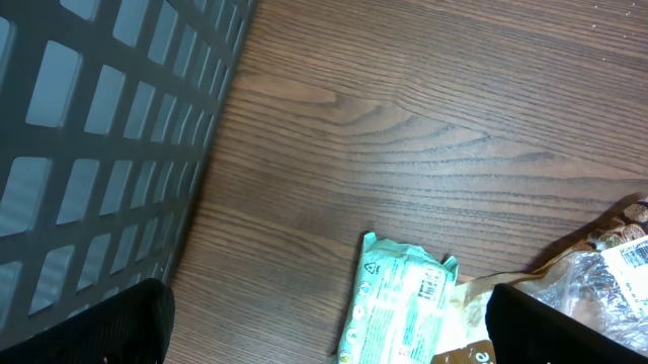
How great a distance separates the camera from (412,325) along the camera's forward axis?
0.257 metres

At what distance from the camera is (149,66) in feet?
0.541

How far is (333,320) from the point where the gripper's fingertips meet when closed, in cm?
20.9

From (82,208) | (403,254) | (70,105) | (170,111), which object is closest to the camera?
(70,105)

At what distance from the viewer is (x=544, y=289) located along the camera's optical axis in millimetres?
250

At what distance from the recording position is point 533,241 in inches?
10.71

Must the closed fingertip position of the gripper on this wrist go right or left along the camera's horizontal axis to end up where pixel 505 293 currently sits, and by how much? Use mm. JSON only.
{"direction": "right", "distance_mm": 49}

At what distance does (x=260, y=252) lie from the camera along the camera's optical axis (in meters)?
0.289

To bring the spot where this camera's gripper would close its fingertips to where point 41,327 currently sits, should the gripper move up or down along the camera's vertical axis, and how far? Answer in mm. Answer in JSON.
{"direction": "down", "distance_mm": 31}

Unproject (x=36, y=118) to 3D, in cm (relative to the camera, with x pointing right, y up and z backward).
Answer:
(-10.0, 2.2, -11.2)

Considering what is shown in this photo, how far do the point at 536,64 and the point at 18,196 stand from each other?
33.8cm

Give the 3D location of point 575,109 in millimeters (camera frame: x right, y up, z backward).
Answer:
(206, 60, -267)

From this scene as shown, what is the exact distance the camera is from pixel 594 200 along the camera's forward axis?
26.8 cm

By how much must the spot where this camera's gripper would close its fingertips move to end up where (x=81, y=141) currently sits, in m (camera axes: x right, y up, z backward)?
(-0.101, 0.051, -0.041)

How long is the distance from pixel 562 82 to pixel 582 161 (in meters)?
0.067

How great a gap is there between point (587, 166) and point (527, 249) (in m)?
0.084

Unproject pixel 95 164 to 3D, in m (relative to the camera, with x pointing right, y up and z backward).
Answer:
(-0.104, 0.008, -0.148)

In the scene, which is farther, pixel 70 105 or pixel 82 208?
pixel 82 208

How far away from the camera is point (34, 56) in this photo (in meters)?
0.105

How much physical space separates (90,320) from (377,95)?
0.827ft

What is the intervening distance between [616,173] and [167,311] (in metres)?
0.334

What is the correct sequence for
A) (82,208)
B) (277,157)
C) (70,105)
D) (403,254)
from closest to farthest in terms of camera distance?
1. (70,105)
2. (82,208)
3. (403,254)
4. (277,157)

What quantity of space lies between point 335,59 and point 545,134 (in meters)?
0.186

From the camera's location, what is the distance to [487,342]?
0.249 m

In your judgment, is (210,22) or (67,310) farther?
(210,22)

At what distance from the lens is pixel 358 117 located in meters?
0.280

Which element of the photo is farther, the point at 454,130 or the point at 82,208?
the point at 454,130
